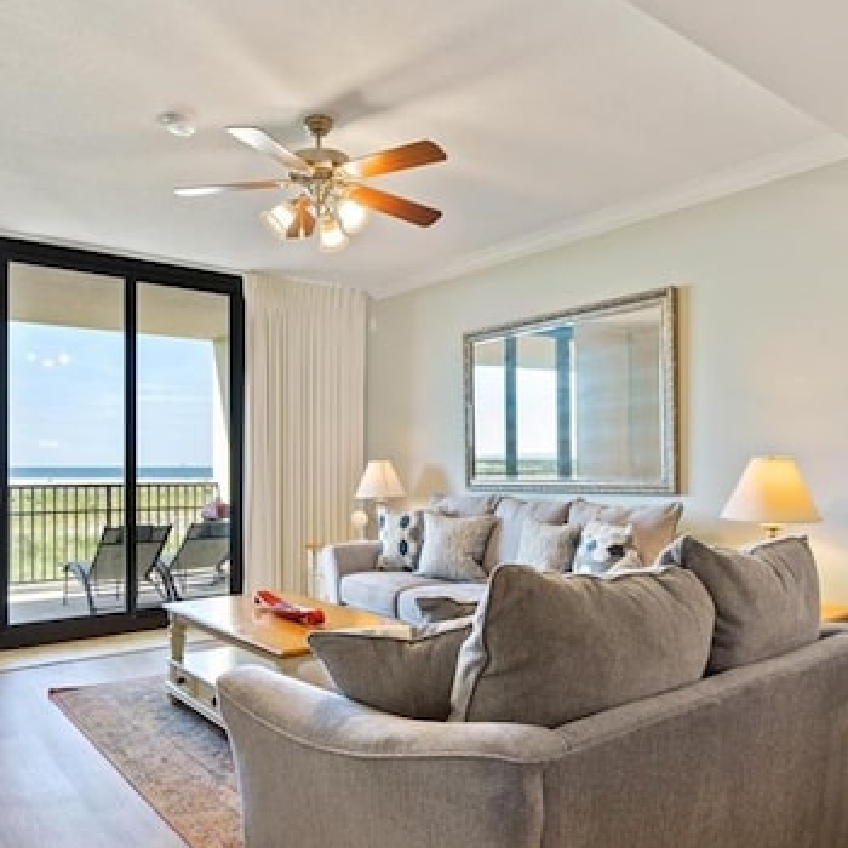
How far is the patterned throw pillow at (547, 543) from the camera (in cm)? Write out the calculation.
Edge pixels: (517, 547), (577, 546)
Actual size ≈ 31.3 cm
Apparent size = √((577 − 517)² + (547 − 546)²) = 60 px
Focal length ≈ 760 px
Depth = focal length × actual size ÷ apparent size = 760 × 31.3 ÷ 60 = 396.5 cm
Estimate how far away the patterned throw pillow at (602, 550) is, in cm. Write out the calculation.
Edge pixels: (572, 563), (642, 563)
Actual size ≈ 33.8 cm
Apparent size = 642 − 572 = 70 px
Depth = focal length × actual size ÷ apparent size = 760 × 33.8 ÷ 70 = 367.0 cm
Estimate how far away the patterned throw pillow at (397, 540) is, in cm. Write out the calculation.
Edge pixels: (400, 509), (400, 570)
Actual size ≈ 39.0 cm
Apparent size = 570 − 509 = 61 px
Depth = focal length × actual size ÷ apparent size = 760 × 39.0 ÷ 61 = 485.9 cm
